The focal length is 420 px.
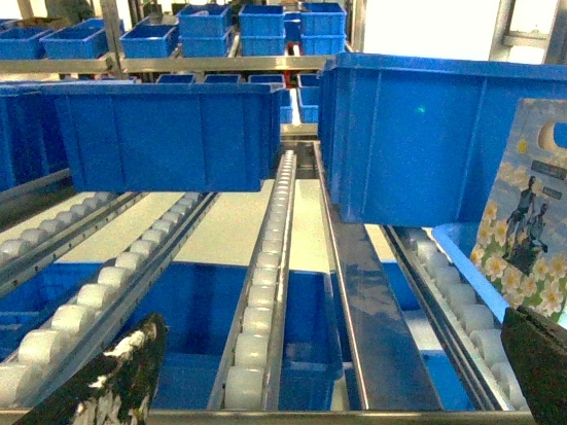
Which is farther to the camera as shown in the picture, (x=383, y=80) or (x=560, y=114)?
(x=383, y=80)

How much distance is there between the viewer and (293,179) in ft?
2.700

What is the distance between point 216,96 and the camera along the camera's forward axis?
64.5cm

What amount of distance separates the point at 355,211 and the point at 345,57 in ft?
0.514

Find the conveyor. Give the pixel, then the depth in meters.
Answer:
(261, 293), 0.365 meters

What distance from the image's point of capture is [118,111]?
656 mm

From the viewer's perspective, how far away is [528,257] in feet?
0.960

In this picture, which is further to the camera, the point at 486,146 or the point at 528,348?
the point at 486,146

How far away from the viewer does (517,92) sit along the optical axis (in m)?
0.392

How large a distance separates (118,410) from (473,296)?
0.987 feet

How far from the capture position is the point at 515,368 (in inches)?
3.65

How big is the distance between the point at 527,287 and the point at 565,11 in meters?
0.783

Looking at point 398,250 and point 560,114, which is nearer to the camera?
point 560,114

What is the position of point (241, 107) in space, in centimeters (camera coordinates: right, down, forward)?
(-6.4, -16.1, 65.1)

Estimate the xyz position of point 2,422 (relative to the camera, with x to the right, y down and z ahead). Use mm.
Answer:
(-144, 108, 213)

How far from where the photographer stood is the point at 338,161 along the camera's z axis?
0.458 metres

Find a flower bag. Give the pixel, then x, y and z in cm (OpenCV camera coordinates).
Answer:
(538, 223), at (18.2, 0.8, 28.6)

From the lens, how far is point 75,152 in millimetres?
681

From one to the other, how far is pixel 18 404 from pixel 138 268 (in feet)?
0.644
